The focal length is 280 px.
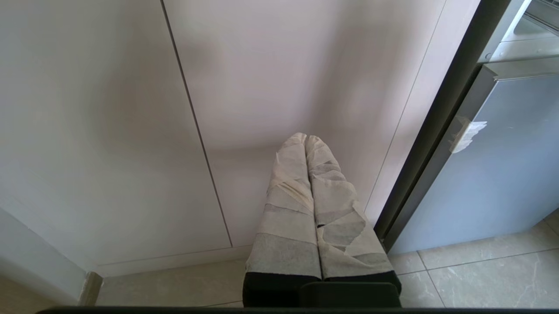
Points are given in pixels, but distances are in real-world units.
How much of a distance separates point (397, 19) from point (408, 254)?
36.15 inches

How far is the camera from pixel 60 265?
856mm

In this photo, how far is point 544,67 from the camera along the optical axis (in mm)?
553

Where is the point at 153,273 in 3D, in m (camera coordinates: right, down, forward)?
(-0.464, 0.423, 1.045)

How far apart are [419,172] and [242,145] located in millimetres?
503

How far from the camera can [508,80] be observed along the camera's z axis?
0.528 m

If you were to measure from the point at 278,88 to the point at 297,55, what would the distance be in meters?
0.073

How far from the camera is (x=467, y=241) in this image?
1.144 m

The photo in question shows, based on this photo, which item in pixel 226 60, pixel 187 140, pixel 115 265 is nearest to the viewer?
pixel 226 60

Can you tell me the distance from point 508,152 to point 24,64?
0.995 meters

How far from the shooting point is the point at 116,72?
47.5 centimetres

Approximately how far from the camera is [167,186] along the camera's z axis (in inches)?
28.05

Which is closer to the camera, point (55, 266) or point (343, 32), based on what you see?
point (343, 32)

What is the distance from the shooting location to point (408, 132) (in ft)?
2.351

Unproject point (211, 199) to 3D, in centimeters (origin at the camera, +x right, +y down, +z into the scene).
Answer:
(-18.7, 11.0, 78.1)

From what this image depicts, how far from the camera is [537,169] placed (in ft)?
2.580

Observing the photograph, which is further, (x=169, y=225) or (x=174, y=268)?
(x=174, y=268)
